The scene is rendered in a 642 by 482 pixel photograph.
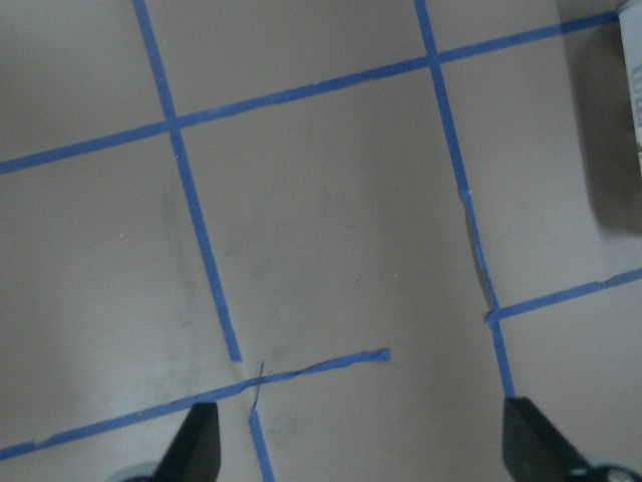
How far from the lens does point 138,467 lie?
41.9cm

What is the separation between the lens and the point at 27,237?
0.398 meters

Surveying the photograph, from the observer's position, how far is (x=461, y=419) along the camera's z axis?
441mm

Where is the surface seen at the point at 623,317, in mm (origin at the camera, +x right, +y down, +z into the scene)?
(290, 73, 448)

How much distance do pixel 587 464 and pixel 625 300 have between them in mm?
405

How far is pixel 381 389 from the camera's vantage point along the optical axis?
0.433 m

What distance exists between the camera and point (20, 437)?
1.342 ft

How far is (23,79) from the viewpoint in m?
0.389

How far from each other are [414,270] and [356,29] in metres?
0.220

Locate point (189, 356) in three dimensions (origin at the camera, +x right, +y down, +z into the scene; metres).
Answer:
(-0.119, 0.102, 0.416)

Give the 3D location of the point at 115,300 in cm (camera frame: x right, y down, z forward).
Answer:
(-18.1, 5.1, 40.8)

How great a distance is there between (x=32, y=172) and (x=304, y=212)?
234 mm

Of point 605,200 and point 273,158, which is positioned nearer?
point 273,158

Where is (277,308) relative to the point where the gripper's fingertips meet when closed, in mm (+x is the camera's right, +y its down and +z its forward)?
(-53, 2, 259)

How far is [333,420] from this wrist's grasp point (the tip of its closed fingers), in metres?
0.291

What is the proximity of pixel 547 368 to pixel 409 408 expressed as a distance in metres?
0.138

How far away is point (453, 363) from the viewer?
437 millimetres

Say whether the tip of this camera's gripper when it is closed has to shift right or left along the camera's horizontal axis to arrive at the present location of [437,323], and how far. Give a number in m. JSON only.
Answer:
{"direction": "right", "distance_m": 0.095}

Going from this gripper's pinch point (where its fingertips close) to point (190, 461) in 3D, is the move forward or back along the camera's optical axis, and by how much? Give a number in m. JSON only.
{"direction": "back", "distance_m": 0.045}

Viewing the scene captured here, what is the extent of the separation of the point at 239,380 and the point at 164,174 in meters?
0.195

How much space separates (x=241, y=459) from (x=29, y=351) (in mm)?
210

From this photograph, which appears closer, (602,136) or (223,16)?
(223,16)

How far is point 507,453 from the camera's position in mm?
142

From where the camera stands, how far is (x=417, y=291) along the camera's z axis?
429mm
